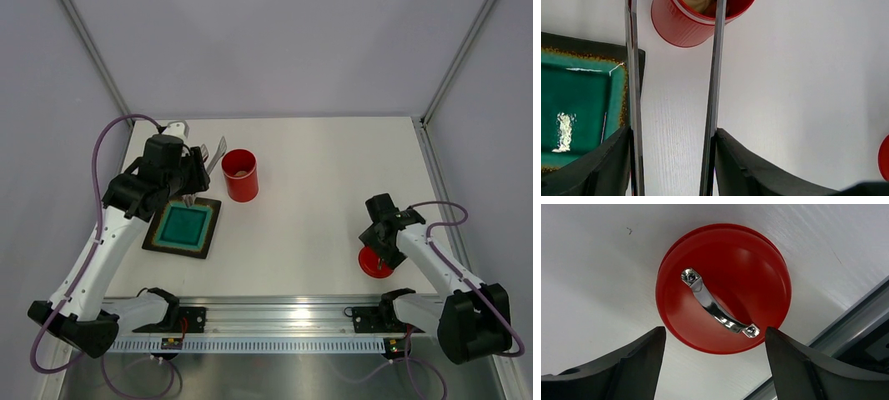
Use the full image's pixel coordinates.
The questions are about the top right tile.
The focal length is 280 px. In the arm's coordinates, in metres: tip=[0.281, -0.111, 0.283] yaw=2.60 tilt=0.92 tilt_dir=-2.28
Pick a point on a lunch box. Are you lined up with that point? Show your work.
Lunch box: at (668, 19)
Going straight down, the gripper lands at: (637, 116)
Gap right in the picture ≈ 0.030 m
Gap up in the picture ≈ 0.124 m
Picture right, in the arm's axes = (cos(yaw), sin(yaw)) = (cos(2.60), sin(2.60)) = (-0.857, 0.516)
Picture up, in the arm's axes = (-sin(yaw), cos(yaw)) = (-0.516, -0.857)
Move = gap right * picture right + gap up * picture up = 0.030 * (-0.857, 0.516) + 0.124 * (-0.516, -0.857) = (-0.090, -0.091) m
Goal = tip + move = (0.281, -0.111) + (-0.090, -0.091) = (0.191, -0.202) m
Distance to move = sqrt((-0.090)^2 + (-0.091)^2) = 0.128 m
Lined up (within 0.02 m)? 0.128 >= 0.02, so no
